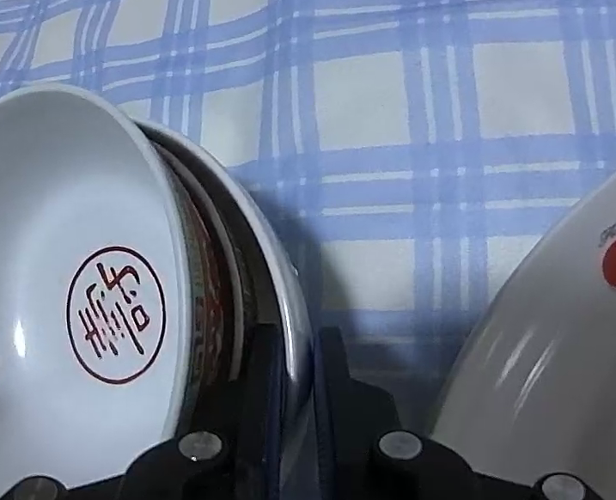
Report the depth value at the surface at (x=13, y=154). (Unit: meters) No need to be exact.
approx. 0.14 m

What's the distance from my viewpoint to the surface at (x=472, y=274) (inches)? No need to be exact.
approx. 6 in

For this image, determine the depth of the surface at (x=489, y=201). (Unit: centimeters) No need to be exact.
approx. 15 cm

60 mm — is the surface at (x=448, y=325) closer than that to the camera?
no

